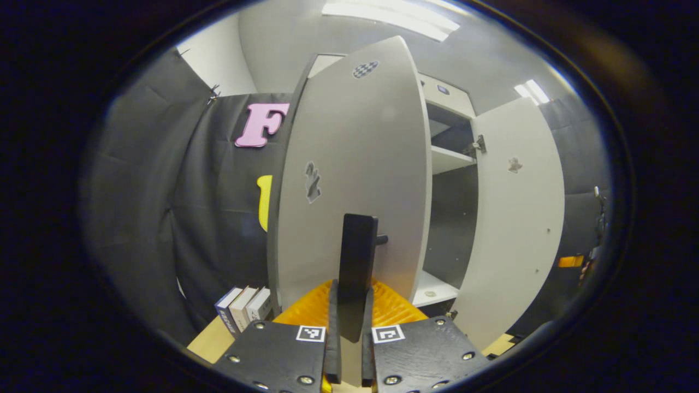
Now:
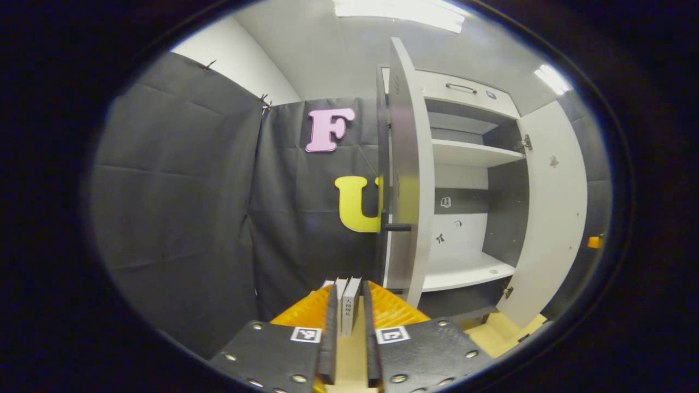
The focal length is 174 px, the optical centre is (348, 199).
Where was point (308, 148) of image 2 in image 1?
[238, 142]
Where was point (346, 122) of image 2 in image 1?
[282, 118]
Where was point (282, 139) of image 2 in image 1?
[216, 131]
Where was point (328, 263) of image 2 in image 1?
[246, 267]
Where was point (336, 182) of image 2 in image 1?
[259, 181]
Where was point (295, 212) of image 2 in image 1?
[214, 209]
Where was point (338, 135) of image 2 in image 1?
[271, 131]
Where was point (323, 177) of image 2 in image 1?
[245, 174]
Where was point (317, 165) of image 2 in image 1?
[242, 161]
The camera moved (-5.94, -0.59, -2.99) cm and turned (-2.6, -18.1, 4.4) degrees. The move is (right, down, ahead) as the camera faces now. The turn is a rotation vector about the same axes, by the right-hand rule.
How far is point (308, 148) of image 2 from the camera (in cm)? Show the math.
In image 1: (238, 142)
Lens distortion: too large to triangulate
Depth by eye: about 43.8 cm
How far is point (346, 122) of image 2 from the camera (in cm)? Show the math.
In image 1: (282, 118)
Lens distortion: too large to triangulate
Depth by eye: about 43.5 cm
